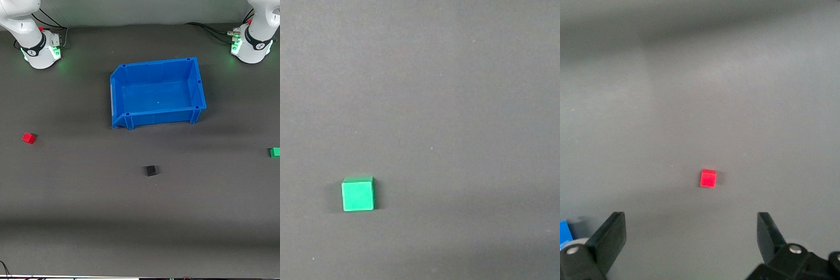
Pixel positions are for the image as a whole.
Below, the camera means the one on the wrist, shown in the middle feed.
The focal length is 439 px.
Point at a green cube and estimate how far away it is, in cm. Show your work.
Position in the image: (357, 195)
Endpoints: (342, 194), (374, 194)
Span in pixels = 374 - 342 = 32 px
Real span ≈ 3.8 cm
Distance = focal length × real span / span in pixels = 439 × 3.8 / 32 = 52.1 cm
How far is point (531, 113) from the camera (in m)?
0.536
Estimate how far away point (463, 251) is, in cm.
57.3
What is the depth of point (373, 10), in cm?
51.7
